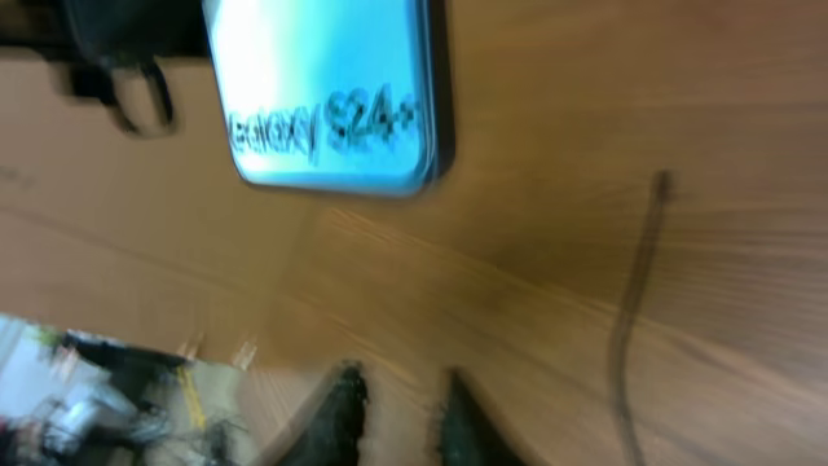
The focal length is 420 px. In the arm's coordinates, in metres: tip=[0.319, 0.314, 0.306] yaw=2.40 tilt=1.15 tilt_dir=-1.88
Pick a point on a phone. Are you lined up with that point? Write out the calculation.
Phone: pixel (331, 66)
Where the gripper would land if it went straight down: (716, 455)
Offset right in the picture ≈ 0.023 m, after correcting for the viewing angle (in raw pixels, the point is left of the landing spot)
Offset up in the picture ≈ 0.046 m
Picture right, in the arm's axes = (cos(yaw), sin(yaw)) = (cos(2.40), sin(2.40)) = (-0.737, 0.675)
Picture up, in the arm's axes = (-sin(yaw), cos(yaw)) = (-0.675, -0.737)
Move = offset right * picture right + offset up * picture up = 0.023 * (-0.737, 0.675) + 0.046 * (-0.675, -0.737) = (-0.048, -0.018) m
New position = tip + move = (0.319, 0.314) + (-0.048, -0.018) = (0.271, 0.296) m
Distance to move = sqrt((-0.048)^2 + (-0.018)^2) = 0.051 m
Lined up (within 0.02 m)? 0.051 >= 0.02, so no
